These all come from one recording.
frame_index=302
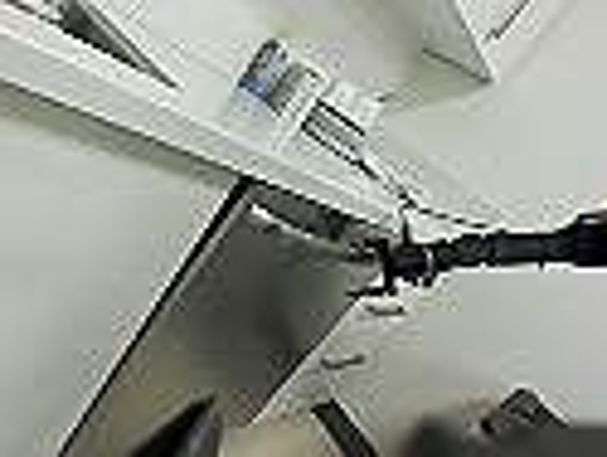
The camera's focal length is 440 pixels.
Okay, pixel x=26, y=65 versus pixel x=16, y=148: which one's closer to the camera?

pixel x=26, y=65

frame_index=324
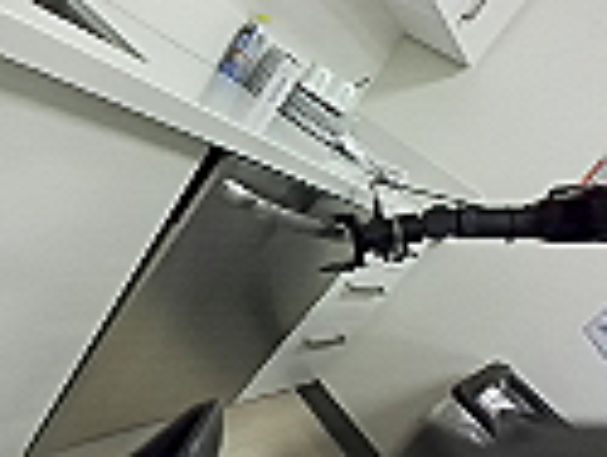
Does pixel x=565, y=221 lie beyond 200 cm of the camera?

no

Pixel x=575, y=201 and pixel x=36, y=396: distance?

102.2 cm

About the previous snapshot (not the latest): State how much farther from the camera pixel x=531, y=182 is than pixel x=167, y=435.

138.1 cm

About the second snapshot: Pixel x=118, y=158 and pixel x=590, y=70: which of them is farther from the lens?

pixel x=590, y=70

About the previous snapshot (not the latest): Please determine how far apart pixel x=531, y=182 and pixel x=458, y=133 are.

31.5 cm

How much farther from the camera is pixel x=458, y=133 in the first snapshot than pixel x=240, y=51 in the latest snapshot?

39.2 cm

